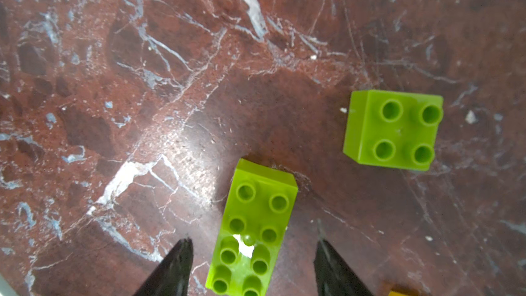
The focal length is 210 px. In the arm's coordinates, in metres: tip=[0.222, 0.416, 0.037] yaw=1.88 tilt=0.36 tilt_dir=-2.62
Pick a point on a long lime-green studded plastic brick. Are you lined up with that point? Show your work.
Long lime-green studded plastic brick: pixel (251, 238)
Where the gripper would land: (254, 235)
Error right in the picture ≈ -0.002 m
Error up in the picture ≈ -0.003 m
Picture right, in the arm's axes = (cos(yaw), sin(yaw)) = (cos(1.88), sin(1.88)) = (-0.304, 0.953)
Picture up, in the arm's axes = (-sin(yaw), cos(yaw)) = (-0.953, -0.304)
Move = error right × picture right + error up × picture up = -0.002 × (-0.304, 0.953) + (-0.003) × (-0.953, -0.304) = (0.003, -0.001) m
Target = tip + move = (0.222, 0.416) + (0.003, -0.001) = (0.225, 0.415) m
Length of the move = √(0.003² + (-0.001)²) = 0.003 m
Lined up (within 0.02 m)? 0.003 < 0.02, so yes
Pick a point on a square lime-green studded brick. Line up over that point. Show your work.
Square lime-green studded brick: pixel (391, 130)
Where the gripper would land: (254, 235)
Error right in the picture ≈ 0.061 m
Error up in the picture ≈ 0.050 m
Picture right, in the arm's axes = (cos(yaw), sin(yaw)) = (cos(1.88), sin(1.88)) = (-0.304, 0.953)
Picture up, in the arm's axes = (-sin(yaw), cos(yaw)) = (-0.953, -0.304)
Move = error right × picture right + error up × picture up = 0.061 × (-0.304, 0.953) + 0.050 × (-0.953, -0.304) = (-0.066, 0.043) m
Target = tip + move = (0.222, 0.416) + (-0.066, 0.043) = (0.156, 0.459) m
Length of the move = √((-0.066)² + 0.043²) = 0.079 m
Lined up before moving (within 0.02 m)? 0.079 ≥ 0.02, so no
